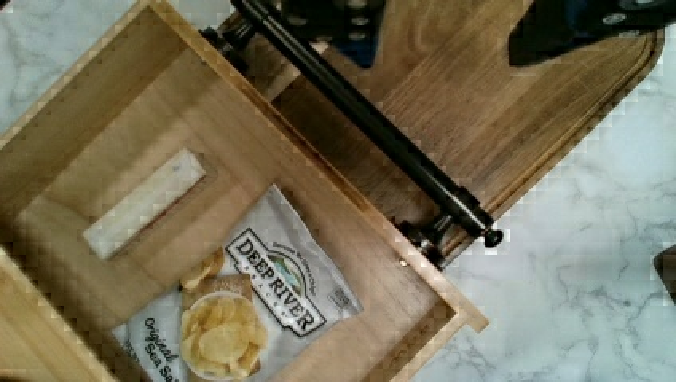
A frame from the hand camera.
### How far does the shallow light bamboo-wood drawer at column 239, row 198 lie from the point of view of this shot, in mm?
It's about 451 millimetres away.

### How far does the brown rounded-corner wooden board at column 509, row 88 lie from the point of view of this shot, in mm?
It's about 451 millimetres away.

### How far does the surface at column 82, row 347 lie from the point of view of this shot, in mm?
It's about 338 millimetres away.

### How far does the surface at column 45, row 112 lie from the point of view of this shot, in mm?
It's about 389 millimetres away.

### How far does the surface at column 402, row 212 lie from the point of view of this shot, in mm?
It's about 449 millimetres away.

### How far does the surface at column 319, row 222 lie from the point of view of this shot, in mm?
It's about 444 millimetres away.

